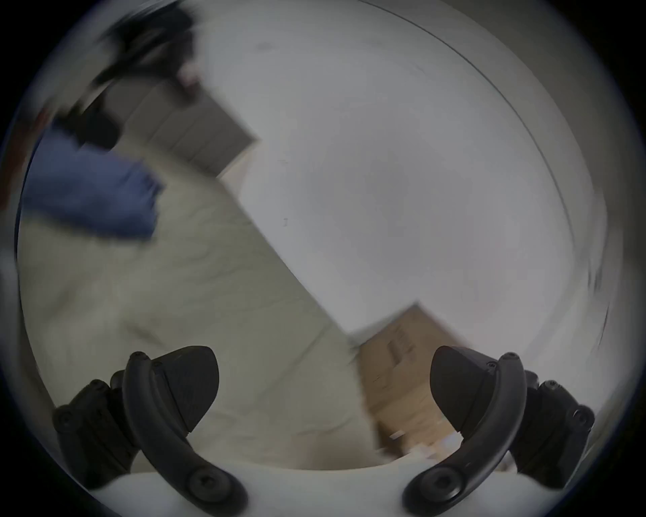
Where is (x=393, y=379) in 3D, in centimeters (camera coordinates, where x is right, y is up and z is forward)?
(30.1, -51.5, 67.5)

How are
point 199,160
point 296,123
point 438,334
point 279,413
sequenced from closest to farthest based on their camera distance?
1. point 279,413
2. point 438,334
3. point 199,160
4. point 296,123

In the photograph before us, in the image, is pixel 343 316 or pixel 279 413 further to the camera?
pixel 343 316

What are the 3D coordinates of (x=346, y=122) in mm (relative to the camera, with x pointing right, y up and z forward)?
(149, 885, 1026)

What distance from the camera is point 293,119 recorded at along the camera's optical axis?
1050mm

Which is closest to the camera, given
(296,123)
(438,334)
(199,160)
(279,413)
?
(279,413)

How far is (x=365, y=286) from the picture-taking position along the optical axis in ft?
3.735

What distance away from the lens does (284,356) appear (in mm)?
522

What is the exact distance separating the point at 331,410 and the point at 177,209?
815 millimetres

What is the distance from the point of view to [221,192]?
0.964 metres

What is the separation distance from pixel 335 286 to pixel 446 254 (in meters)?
0.757

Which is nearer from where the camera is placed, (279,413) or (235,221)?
(279,413)

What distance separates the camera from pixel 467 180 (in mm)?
998

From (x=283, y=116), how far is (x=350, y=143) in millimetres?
502

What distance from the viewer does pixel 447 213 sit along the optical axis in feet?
3.416

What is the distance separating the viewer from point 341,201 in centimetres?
109.2

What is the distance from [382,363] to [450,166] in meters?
1.276

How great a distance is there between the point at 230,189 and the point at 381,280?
44.81 inches

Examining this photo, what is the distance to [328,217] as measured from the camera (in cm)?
110.8

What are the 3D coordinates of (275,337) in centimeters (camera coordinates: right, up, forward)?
(-14.9, -24.8, 55.8)

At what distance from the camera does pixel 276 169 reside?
109.8cm

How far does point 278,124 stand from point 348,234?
88.7 centimetres

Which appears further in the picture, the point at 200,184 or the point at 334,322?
the point at 334,322
